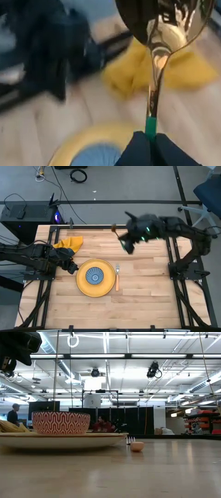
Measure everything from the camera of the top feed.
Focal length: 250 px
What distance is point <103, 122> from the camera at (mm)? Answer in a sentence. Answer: Point <103, 122> sits 595 millimeters from the camera.
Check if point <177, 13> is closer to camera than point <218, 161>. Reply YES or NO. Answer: YES.
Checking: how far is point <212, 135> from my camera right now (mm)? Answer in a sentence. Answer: The depth of point <212, 135> is 503 millimeters.
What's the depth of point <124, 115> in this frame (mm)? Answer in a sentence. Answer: Point <124, 115> is at a depth of 591 millimeters.
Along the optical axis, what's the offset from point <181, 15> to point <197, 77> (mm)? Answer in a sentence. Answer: The distance from the camera to point <197, 77> minus the distance to point <181, 15> comes out to 477 millimeters.
